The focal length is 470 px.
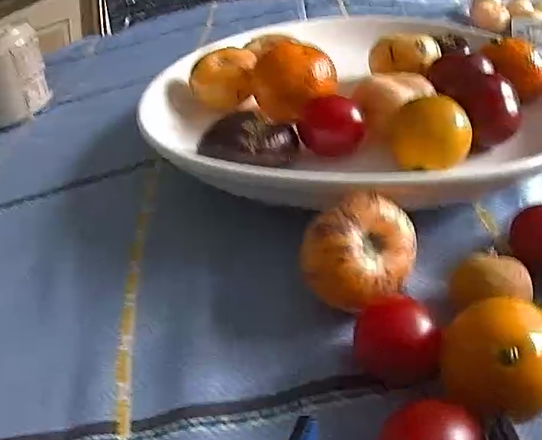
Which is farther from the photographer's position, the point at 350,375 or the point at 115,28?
the point at 115,28

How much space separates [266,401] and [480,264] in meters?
0.084

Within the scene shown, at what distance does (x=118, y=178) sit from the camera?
26.8cm

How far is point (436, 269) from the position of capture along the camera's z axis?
174 millimetres

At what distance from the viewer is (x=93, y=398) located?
0.504ft

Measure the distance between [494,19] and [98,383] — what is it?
0.468m

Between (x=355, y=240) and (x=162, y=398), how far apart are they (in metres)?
0.084

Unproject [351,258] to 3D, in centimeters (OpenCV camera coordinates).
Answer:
(2.5, 1.2, 14.7)

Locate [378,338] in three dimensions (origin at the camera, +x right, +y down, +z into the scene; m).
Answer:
(0.031, 0.034, 0.130)

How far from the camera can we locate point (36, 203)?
267 millimetres

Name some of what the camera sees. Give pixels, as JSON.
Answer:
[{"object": "white oval plate", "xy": [191, 149]}, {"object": "white can", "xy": [13, 75]}]

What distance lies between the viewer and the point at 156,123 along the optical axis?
245mm

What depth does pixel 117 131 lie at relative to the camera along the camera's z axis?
0.321 meters

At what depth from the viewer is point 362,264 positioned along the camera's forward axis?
0.482 feet

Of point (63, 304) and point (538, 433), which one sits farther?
point (63, 304)

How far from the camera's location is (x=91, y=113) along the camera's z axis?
1.197 feet

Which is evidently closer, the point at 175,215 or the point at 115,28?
the point at 175,215

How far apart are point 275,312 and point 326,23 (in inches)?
10.70
